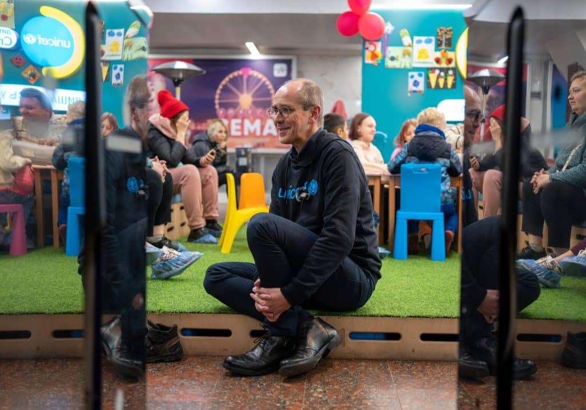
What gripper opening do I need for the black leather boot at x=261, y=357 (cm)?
About 10.9 cm.

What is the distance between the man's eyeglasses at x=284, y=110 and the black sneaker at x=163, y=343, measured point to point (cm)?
Close to 97.0 cm.

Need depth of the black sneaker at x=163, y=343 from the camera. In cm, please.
It's 308.6 cm away.

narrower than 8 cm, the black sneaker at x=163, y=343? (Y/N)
N

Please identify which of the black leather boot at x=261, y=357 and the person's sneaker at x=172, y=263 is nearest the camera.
the black leather boot

